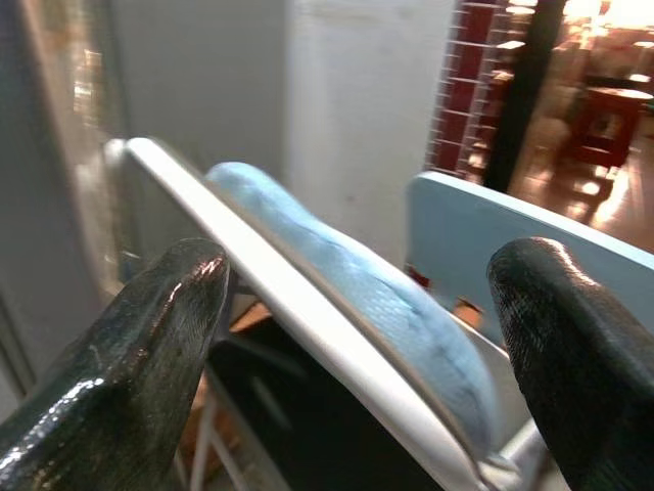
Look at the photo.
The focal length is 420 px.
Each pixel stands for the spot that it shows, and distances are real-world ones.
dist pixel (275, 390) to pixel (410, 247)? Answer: About 33.3 centimeters apart.
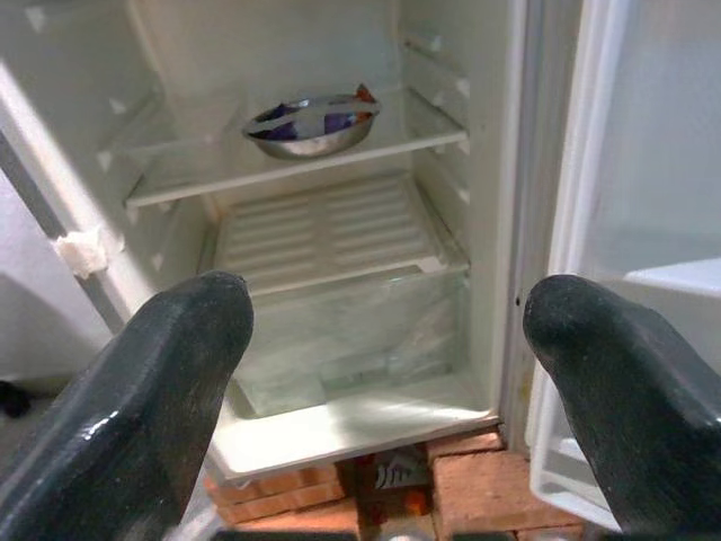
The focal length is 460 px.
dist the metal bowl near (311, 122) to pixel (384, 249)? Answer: About 19.1 centimeters apart.
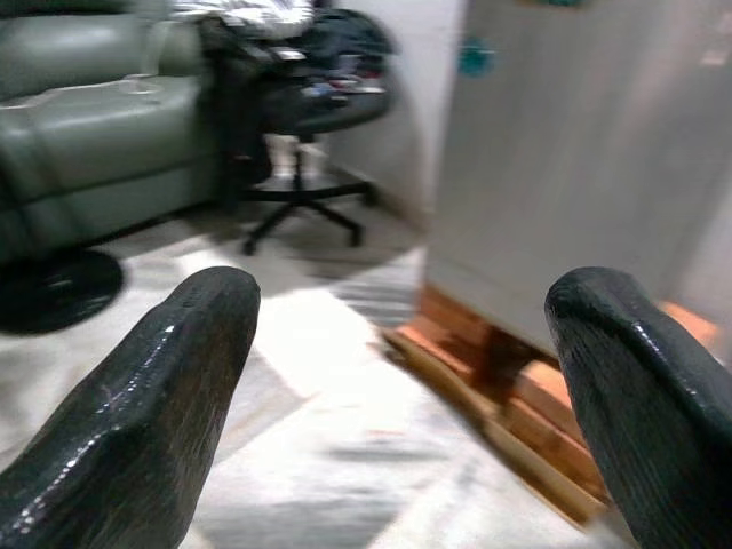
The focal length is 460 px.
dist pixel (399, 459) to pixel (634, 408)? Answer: About 89.6 centimeters apart.
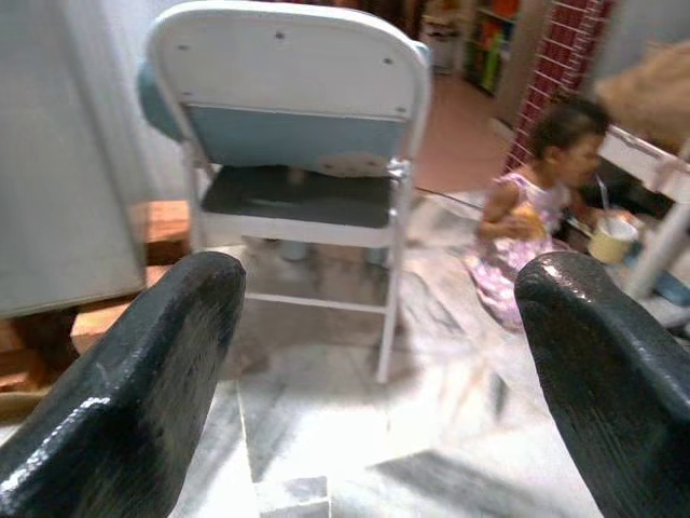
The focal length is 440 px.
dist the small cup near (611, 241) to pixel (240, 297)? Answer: About 123.3 centimeters apart.
